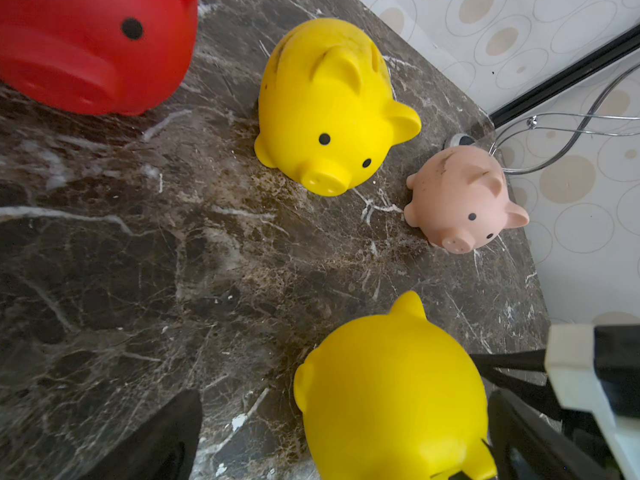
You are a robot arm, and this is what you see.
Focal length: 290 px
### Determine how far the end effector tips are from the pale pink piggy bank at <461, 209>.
246 millimetres

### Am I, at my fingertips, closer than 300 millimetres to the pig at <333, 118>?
yes

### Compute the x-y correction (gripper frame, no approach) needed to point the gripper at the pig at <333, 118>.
6 millimetres to the left, then 72 millimetres up

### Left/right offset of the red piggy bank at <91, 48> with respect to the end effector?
99 millimetres to the left

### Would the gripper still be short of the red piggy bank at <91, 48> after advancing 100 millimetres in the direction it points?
no

